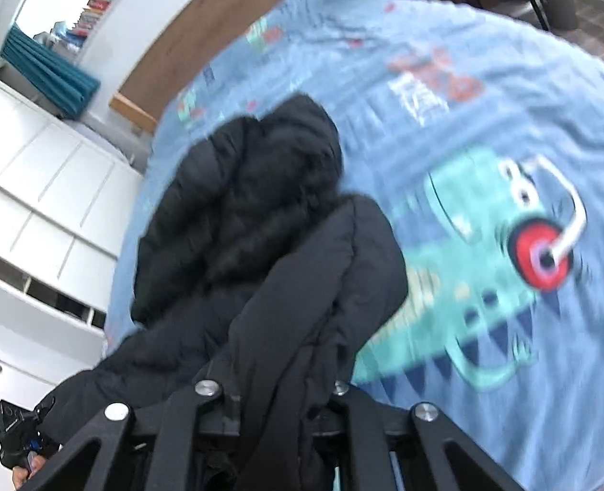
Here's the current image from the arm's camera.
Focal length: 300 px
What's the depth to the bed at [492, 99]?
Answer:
From the lens, the bed at [492, 99] is about 27.2 cm away.
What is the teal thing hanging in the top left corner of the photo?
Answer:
It looks like a teal curtain.
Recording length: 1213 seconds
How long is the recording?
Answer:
1213 seconds
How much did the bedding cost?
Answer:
Can't tell from the photo.
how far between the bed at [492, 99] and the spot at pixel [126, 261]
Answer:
The bed at [492, 99] and the spot at pixel [126, 261] are 116.8 cm apart.
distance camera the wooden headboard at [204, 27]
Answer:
The camera is separated from the wooden headboard at [204, 27] by 131.2 cm.
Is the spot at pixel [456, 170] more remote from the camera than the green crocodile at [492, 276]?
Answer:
Yes.
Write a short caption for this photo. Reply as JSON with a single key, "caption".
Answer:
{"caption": "A black padded garment lying across a bed with blue cartoon-print bedding"}
